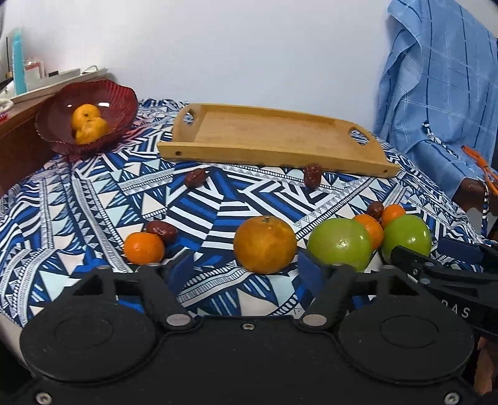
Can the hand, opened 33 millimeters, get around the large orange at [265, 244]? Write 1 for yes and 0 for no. 0
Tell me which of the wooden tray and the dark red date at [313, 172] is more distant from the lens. wooden tray
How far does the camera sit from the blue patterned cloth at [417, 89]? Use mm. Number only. 553
